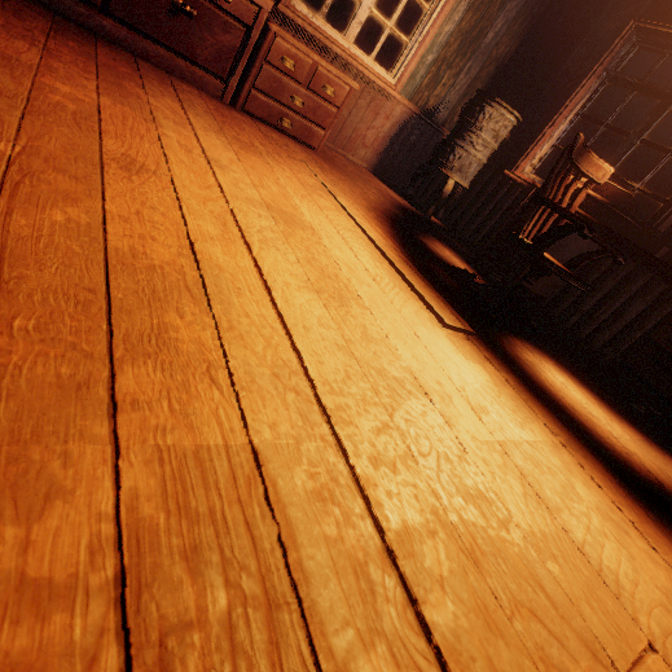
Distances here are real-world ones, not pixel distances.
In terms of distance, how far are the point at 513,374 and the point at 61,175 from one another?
6.60 ft

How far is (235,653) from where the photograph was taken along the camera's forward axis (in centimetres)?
56

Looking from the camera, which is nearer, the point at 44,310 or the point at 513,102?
the point at 44,310

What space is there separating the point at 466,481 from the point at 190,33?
3.44 metres

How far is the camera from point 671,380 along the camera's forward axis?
2723 millimetres

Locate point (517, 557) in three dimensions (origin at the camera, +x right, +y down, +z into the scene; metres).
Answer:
(0.43, 0.53, 1.04)

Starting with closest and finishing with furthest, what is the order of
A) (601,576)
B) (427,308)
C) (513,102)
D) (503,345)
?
(601,576)
(427,308)
(503,345)
(513,102)

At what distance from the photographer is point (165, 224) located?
1272mm

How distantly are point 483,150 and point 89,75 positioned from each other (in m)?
3.70

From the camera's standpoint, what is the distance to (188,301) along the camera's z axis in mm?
1051

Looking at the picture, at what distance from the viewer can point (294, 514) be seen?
0.77 metres

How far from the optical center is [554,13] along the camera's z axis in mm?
4392

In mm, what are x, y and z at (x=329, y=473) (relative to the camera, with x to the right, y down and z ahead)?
(-15, 286, 890)

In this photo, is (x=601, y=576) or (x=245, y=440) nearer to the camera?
(x=245, y=440)

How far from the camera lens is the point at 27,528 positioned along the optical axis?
524 mm

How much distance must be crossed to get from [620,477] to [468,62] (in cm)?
462

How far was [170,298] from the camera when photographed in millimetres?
1017

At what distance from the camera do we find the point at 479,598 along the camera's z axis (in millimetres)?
872

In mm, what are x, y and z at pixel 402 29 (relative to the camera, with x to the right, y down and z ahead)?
(2045, -9557, 12400)

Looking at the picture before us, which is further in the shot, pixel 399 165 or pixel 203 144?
pixel 399 165

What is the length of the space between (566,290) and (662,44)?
7.48 ft

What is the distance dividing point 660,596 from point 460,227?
418cm

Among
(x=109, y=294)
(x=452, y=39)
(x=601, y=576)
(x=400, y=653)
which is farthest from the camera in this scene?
(x=452, y=39)
